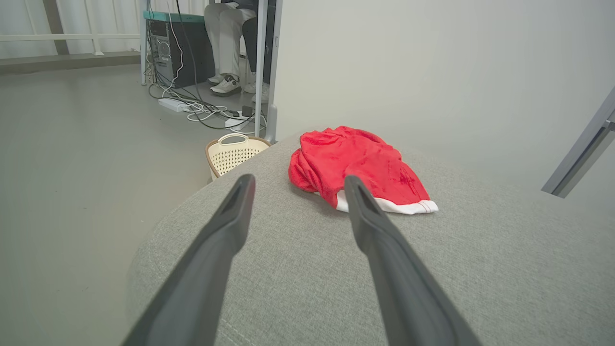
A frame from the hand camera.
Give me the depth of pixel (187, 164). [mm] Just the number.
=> 1026
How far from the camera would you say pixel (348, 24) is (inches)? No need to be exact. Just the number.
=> 30
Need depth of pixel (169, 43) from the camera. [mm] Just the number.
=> 1712
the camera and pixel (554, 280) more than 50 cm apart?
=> No.
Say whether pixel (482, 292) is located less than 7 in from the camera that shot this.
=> No.
